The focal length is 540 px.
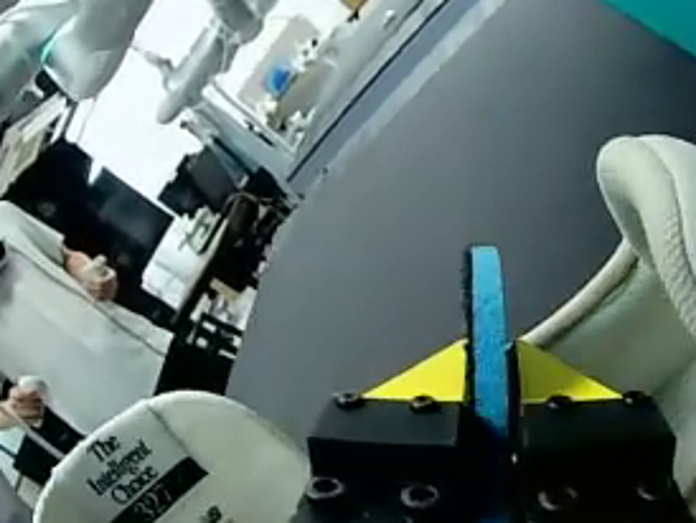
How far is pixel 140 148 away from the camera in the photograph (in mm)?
5485

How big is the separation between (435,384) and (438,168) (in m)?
0.416

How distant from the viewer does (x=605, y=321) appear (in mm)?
124

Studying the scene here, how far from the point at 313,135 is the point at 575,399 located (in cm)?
130.9

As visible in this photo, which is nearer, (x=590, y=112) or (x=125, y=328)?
(x=590, y=112)

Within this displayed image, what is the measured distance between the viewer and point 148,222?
2.872m

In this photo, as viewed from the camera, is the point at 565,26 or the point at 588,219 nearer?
the point at 588,219

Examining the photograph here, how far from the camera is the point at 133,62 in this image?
16.020 feet

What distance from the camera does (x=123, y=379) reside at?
1.263 meters

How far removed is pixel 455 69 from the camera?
2.049 feet

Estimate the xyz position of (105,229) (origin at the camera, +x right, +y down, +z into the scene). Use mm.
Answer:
(-1356, -106, 2754)

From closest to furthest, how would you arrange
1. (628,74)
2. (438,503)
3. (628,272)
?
(438,503), (628,272), (628,74)

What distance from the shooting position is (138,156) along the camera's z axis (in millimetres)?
5546

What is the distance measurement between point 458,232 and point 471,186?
0.153ft

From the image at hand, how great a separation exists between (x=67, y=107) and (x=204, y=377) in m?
4.635

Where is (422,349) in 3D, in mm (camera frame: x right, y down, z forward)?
(47, 58, 347)

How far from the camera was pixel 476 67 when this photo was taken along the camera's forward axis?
22.17 inches

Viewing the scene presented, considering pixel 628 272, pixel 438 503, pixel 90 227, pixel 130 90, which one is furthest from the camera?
pixel 130 90

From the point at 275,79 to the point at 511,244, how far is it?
4.655 metres

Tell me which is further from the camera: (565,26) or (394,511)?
(565,26)

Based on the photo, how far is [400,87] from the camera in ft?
3.722

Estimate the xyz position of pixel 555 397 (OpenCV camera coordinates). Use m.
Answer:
(0.034, 0.025, 0.086)

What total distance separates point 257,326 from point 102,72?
0.407m
